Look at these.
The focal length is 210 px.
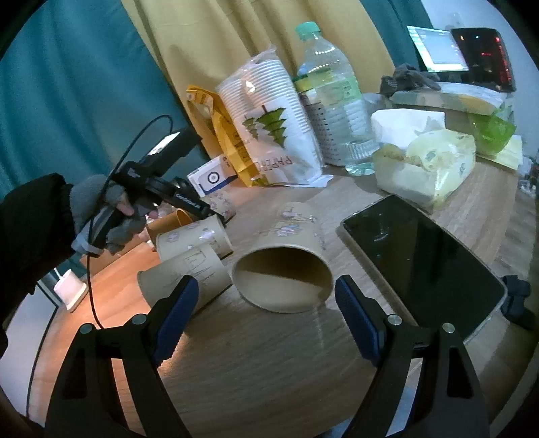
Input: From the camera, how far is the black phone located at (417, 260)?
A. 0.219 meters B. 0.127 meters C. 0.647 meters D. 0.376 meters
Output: B.
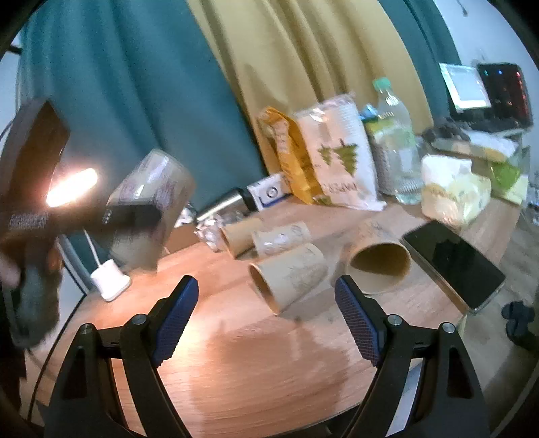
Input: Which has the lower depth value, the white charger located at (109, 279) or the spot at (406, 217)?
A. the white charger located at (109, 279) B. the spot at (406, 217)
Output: B.
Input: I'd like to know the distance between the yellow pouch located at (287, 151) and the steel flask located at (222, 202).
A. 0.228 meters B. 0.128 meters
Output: A.
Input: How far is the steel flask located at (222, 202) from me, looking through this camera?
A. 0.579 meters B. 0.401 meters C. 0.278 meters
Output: A.
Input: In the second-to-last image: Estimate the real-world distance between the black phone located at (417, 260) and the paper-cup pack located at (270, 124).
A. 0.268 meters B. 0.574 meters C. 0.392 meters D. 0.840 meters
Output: A.
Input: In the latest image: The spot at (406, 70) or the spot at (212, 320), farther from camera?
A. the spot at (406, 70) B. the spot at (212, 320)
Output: A.
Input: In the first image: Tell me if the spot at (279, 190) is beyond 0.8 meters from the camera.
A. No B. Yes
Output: A.
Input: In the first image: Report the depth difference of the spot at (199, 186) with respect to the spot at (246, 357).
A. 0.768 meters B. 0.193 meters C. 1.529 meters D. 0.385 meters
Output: D.
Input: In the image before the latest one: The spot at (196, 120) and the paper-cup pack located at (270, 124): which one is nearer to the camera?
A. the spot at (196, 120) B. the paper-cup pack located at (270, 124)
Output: B.
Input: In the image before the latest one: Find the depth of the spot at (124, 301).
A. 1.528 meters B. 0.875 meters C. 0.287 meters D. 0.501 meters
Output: C.
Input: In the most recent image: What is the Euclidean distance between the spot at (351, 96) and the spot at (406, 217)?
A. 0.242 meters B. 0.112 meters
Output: A.
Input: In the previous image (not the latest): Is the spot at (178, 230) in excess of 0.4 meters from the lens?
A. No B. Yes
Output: A.
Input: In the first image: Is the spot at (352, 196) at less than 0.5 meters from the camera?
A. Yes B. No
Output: A.
